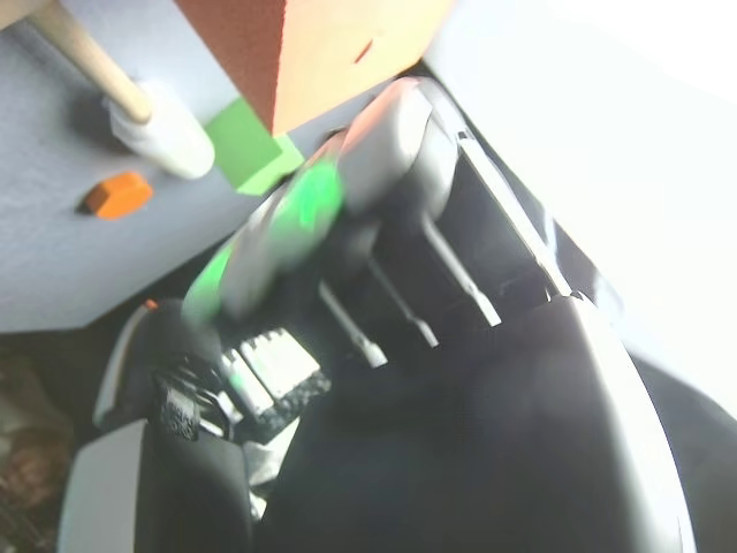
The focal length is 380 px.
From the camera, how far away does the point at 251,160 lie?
0.37m

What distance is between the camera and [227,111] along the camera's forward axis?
354mm
